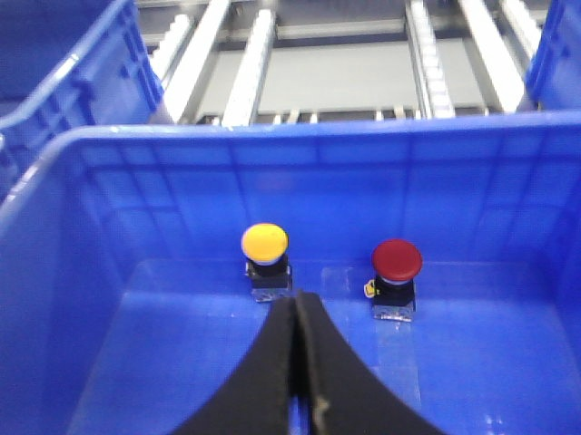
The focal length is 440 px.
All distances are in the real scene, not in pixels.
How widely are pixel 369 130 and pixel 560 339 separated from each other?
22.3 centimetres

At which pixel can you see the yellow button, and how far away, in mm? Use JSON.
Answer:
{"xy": [265, 246], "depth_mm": 354}

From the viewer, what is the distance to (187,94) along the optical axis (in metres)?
0.654

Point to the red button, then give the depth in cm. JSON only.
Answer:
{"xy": [397, 261], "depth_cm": 33.1}

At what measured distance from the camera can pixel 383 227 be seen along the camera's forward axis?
38.2 centimetres

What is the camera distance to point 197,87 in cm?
69.9

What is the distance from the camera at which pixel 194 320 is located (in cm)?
39.8

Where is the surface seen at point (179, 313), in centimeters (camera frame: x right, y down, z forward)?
(-10.4, 9.5, 40.4)

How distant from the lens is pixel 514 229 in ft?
1.209

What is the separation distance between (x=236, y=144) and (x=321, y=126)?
0.214ft

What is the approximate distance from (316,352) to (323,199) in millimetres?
283

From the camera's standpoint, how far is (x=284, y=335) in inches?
3.60

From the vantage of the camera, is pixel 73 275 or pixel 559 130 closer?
pixel 559 130

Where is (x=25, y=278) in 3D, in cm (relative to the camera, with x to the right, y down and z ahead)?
(-17.8, 4.7, 29.8)

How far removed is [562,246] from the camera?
13.88 inches

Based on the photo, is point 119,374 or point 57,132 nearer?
point 119,374

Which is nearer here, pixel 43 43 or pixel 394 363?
pixel 394 363

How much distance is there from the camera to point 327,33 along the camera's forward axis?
876 mm

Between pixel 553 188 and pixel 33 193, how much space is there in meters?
0.373
